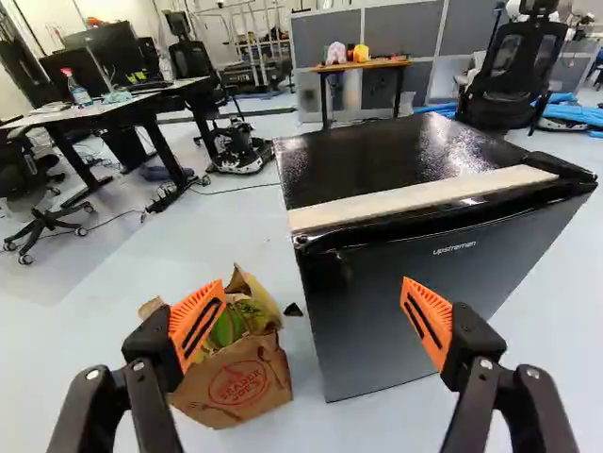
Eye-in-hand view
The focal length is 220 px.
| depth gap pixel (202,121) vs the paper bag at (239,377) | 1324 millimeters. |
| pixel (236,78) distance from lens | 4494 millimeters. |
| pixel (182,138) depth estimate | 3227 millimeters. |
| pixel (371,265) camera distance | 322 millimeters. |
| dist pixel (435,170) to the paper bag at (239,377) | 748 millimeters. |
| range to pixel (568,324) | 888 millimeters. |
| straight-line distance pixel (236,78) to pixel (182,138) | 2189 millimeters. |
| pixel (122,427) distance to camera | 776 millimeters. |
